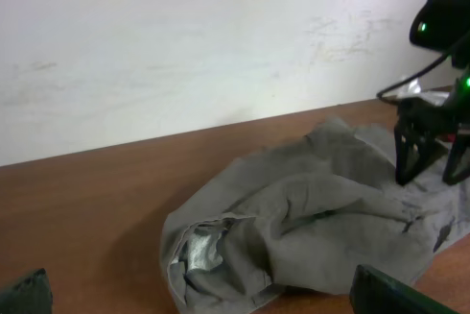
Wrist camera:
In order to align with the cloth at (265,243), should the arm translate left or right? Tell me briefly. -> Right, that's it.
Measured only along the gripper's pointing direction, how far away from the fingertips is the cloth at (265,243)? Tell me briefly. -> Still 167 mm.
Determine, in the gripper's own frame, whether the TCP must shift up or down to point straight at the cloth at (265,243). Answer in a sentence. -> Go down.
